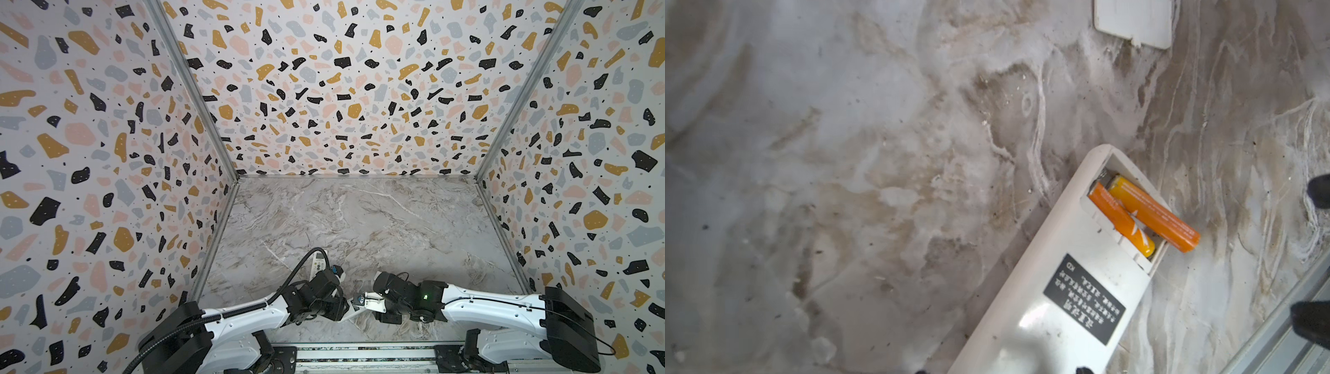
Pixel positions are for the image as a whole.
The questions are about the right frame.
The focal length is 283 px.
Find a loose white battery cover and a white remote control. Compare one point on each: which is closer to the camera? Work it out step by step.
Loose white battery cover: pixel (1134, 1), depth ≈ 14.1 cm
White remote control: pixel (1040, 332), depth ≈ 10.3 cm
Depths: 10.3 < 14.1
Closer to the camera: white remote control
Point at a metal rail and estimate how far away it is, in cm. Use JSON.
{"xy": [1258, 355], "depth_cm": 18.5}
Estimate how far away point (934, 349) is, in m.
0.108
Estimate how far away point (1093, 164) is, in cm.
11.8
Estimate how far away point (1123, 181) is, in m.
0.122
